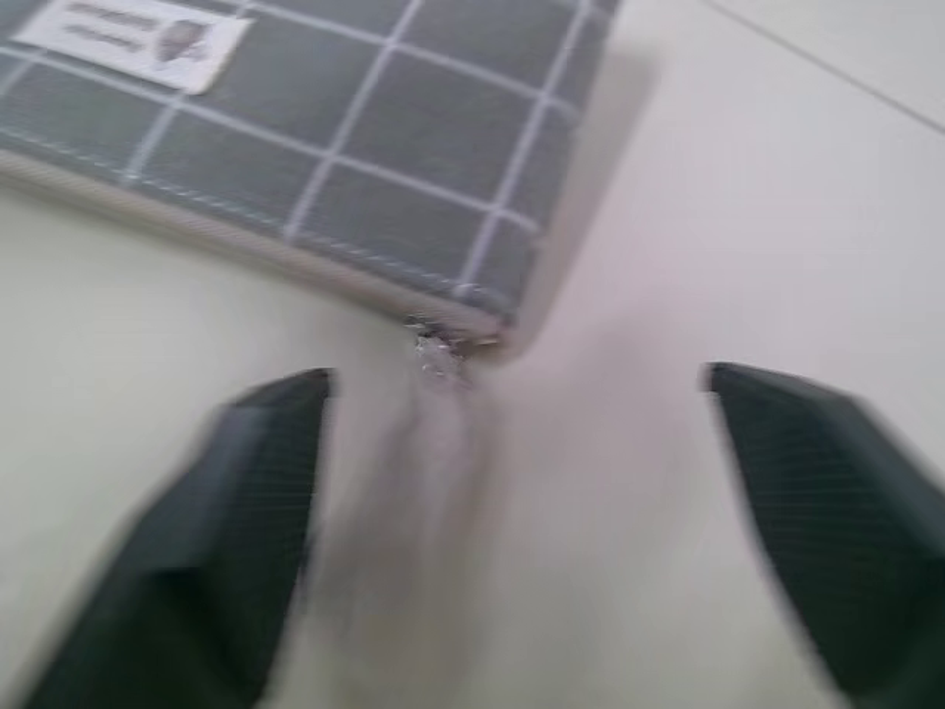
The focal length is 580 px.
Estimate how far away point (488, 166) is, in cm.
13.1
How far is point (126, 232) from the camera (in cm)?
12.9
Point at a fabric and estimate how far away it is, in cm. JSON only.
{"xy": [389, 139], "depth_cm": 13.0}
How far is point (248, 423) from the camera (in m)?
0.07
